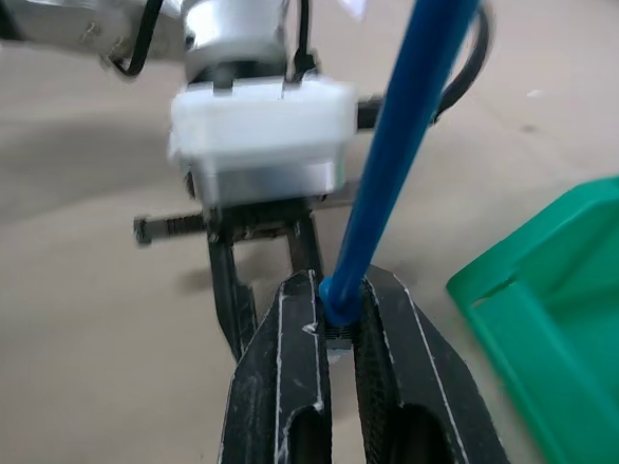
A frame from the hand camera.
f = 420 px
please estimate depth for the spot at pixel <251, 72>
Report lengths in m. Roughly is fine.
0.17 m
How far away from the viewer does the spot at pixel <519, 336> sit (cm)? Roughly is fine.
15 cm
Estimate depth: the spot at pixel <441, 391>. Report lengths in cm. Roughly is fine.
6 cm
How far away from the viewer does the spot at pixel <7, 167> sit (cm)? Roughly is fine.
25 cm
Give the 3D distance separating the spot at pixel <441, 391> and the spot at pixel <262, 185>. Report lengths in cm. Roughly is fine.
9 cm
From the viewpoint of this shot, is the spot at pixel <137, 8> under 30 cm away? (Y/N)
Y
